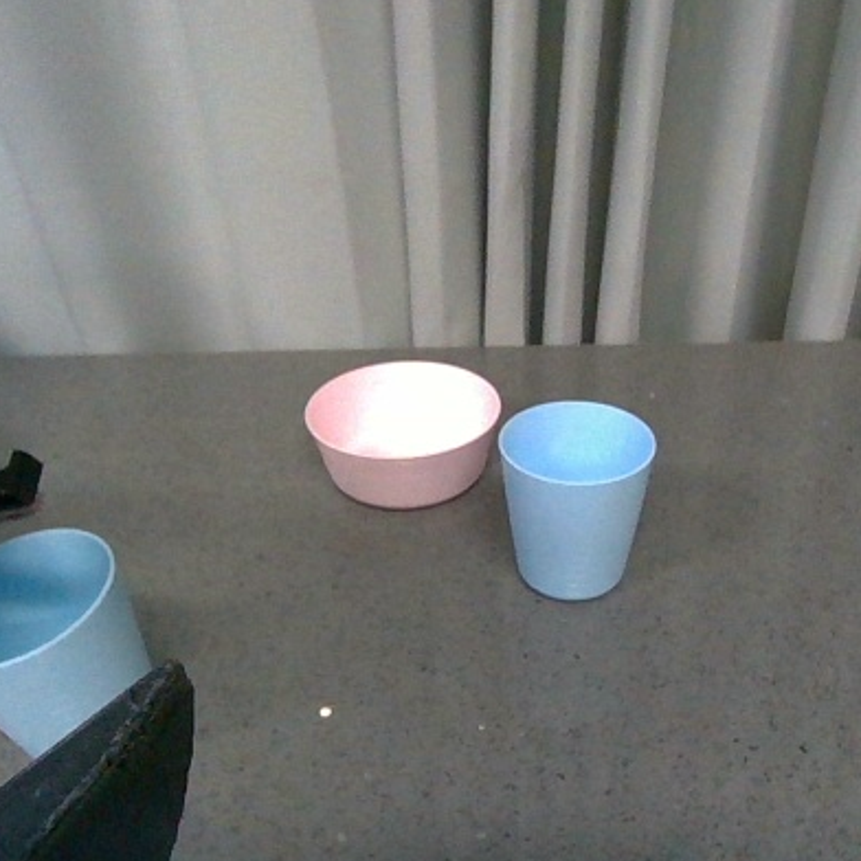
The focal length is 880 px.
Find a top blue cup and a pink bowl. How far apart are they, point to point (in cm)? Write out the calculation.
Top blue cup: pixel (578, 457), depth ~ 46.8 cm
Pink bowl: pixel (403, 429), depth ~ 59.5 cm
Gap in the image plane ~ 10.7 cm
Depth gap = 59.5 - 46.8 = 12.7 cm
Total distance = sqrt(gap in the image plane**2 + depth gap**2) = sqrt(10.7**2 + 12.7**2) = 16.6 cm
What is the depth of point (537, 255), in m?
0.695
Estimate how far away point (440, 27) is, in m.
0.584
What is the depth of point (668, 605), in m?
0.453
